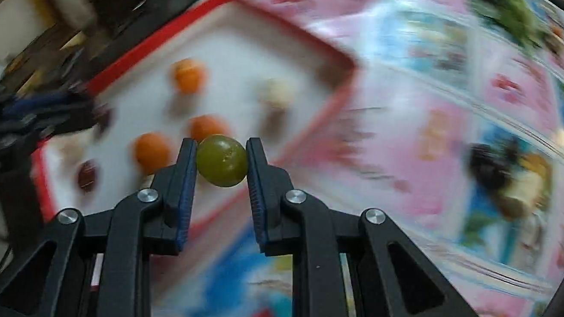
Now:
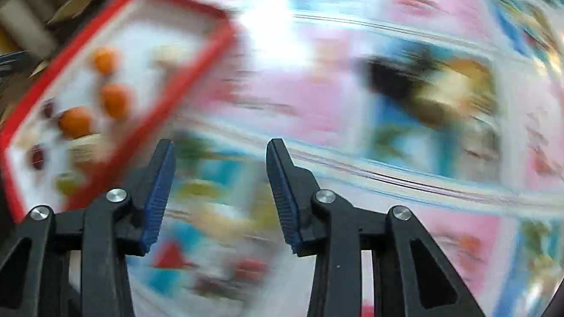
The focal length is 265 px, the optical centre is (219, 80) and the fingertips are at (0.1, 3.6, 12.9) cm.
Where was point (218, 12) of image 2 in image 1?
[341, 55]
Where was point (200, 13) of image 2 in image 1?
[315, 49]
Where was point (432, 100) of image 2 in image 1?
[517, 199]
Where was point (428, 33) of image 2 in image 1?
[514, 122]
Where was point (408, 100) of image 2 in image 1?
[496, 192]
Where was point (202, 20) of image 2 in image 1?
[315, 57]
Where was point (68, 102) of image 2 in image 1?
[131, 114]
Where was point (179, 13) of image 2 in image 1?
[284, 39]
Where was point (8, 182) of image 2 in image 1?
[44, 194]
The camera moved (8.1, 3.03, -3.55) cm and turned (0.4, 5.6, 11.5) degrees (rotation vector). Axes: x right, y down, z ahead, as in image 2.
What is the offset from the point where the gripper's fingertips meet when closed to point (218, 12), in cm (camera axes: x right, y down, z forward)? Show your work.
In image 1: (341, 55)
Lens distortion: too large to triangulate
Depth ≈ 27.0 cm
Right of the camera ≈ -0.1 cm
Down from the camera ≈ -7.1 cm
From the fingertips = (right, down, depth) - fingertips = (-0.1, -7.1, 27.0) - (0.1, 3.6, 12.9) = (-0.2, -10.7, 14.1) cm
Between the fingers? no
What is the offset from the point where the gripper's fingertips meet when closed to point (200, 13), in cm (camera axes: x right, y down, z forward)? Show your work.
In image 1: (315, 49)
Lens distortion: small
Without the rotation = (315, 49) rotated by (-0.4, -5.6, -11.5) degrees = (279, 36)
Parallax in x = 279 - 200 = 79 px
Pixels from centre = 279 - 219 = 60 px
Depth = (focal length * move right - pixels from centre * move ahead) / parallax = (265 * 8.1 - 60 * (-3.55)) / 79 = (2146.5 - (-213)) / 79 = 2359.5 / 79 = 29.9 cm
Right of the camera ≈ -2.2 cm
Down from the camera ≈ -7.7 cm
From the fingertips = (right, down, depth) - fingertips = (-2.2, -7.7, 29.9) - (0.1, 3.6, 12.9) = (-2.3, -11.3, 17.0) cm
Between the fingers? no
